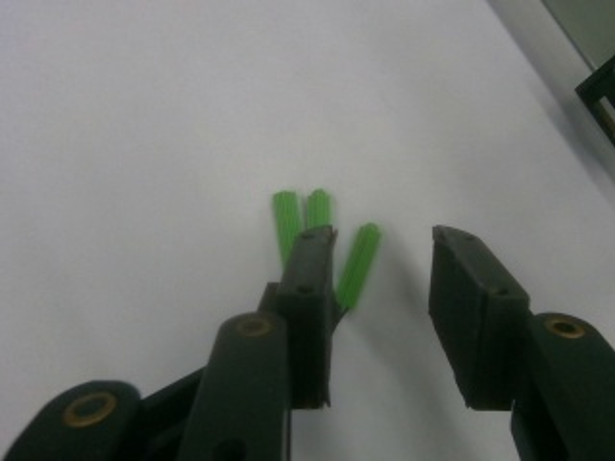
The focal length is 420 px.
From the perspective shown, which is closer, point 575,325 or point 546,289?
point 575,325

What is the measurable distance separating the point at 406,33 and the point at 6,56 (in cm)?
12.7

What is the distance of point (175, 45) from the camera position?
0.138 meters

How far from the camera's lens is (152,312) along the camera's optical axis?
0.125 meters

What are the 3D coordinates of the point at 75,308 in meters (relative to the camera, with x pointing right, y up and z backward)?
(-0.067, -0.023, -0.127)

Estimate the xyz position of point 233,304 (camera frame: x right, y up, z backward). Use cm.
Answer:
(-2.1, -2.2, -12.4)

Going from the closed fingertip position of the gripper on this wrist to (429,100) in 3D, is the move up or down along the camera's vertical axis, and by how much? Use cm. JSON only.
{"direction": "up", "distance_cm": 4.8}

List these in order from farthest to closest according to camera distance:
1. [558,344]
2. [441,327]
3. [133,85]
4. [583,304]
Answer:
[133,85]
[583,304]
[441,327]
[558,344]

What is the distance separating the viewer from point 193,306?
125 mm

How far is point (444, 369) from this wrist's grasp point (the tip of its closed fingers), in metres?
0.040

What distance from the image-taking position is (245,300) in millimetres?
124

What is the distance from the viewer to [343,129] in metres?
0.129

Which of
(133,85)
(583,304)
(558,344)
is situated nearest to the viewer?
(558,344)

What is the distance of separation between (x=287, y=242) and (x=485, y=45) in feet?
0.296

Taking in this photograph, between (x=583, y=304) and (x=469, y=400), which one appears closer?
(x=469, y=400)

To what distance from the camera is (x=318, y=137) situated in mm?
130

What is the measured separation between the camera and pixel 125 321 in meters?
0.125

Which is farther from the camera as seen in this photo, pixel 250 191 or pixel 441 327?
pixel 250 191

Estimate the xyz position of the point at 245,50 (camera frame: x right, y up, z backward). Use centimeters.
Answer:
(-2.0, 5.8, -13.6)

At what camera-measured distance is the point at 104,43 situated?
0.457ft

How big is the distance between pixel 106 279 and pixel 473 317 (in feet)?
0.342

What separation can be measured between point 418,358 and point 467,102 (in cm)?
8.0

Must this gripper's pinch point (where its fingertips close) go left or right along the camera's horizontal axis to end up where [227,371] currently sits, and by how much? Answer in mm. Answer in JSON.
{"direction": "left", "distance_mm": 30}

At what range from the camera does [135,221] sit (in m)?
0.130

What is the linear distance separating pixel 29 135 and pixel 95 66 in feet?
0.096

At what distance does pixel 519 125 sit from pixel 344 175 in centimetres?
5.8

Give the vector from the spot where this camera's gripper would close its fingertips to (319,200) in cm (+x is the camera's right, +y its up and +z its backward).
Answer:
(-1.5, 1.5, -1.3)
